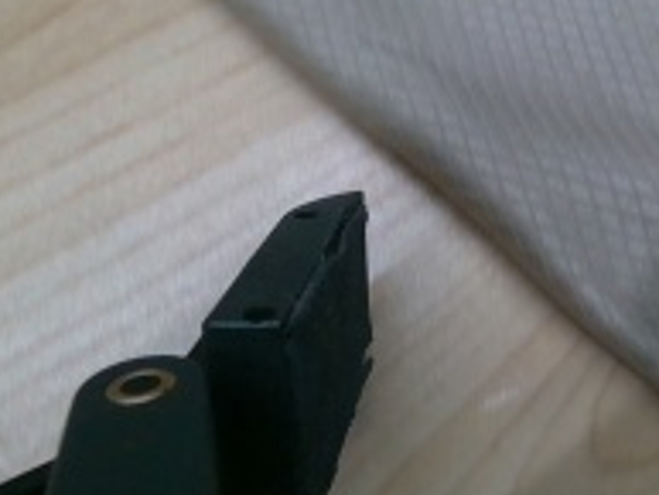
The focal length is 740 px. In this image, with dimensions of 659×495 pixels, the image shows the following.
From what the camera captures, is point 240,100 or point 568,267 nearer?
point 568,267

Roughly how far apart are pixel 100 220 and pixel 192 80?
0.027m

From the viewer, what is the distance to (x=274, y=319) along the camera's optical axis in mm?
72

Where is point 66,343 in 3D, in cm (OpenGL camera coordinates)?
(-3.7, -1.4, -11.8)

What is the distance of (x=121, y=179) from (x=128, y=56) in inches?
0.91

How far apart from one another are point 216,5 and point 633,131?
76 mm

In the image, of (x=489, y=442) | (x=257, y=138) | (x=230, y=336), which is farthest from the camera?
(x=257, y=138)

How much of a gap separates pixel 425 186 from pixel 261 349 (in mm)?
53

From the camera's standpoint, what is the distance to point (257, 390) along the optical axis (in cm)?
7.3

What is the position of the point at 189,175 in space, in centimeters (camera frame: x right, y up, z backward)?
(-2.1, 1.2, -12.4)

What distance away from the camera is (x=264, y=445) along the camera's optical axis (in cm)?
7.5

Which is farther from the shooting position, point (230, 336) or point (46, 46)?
point (46, 46)

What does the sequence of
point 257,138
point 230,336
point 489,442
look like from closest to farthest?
point 230,336
point 489,442
point 257,138

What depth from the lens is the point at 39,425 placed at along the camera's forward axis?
0.115m

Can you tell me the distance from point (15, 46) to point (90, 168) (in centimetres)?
2.9

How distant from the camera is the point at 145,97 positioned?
0.130 metres

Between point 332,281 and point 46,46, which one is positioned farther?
point 46,46

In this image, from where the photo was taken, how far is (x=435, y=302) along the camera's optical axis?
0.110 metres

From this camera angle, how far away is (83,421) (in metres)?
0.070

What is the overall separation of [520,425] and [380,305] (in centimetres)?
2.7

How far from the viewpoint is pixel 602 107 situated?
0.115 m

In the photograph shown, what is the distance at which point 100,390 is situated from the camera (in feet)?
0.241

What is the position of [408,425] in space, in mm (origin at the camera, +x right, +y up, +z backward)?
(11, -25, -105)
